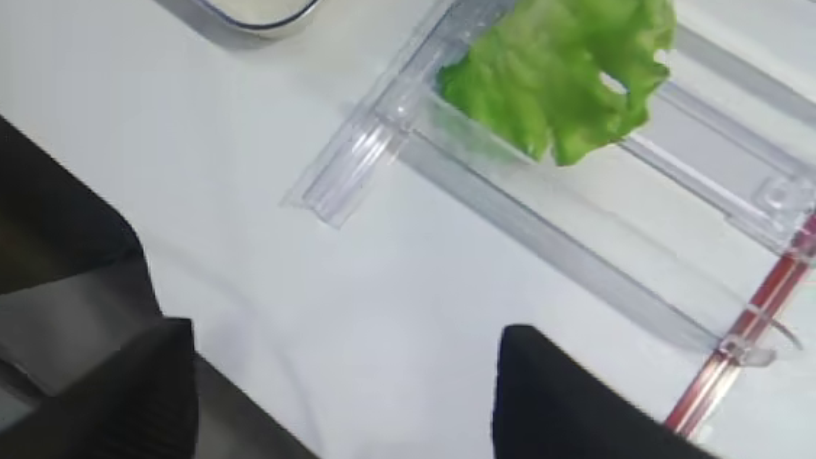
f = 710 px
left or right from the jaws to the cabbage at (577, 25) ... Right
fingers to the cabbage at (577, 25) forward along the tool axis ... 140 mm
